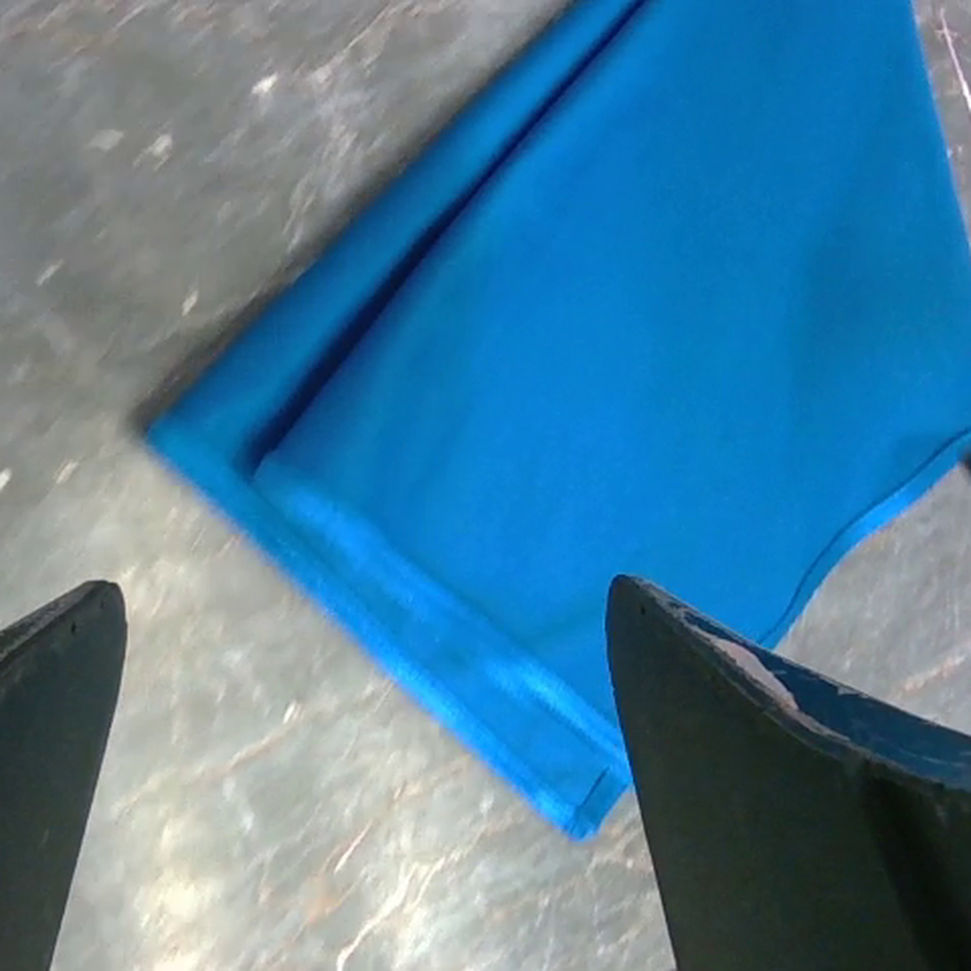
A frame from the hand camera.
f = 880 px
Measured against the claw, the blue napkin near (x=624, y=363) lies right.
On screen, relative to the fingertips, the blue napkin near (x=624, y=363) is higher.
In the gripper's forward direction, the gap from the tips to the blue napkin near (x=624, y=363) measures 11.3 centimetres.
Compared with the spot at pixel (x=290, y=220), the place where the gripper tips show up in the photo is lower.
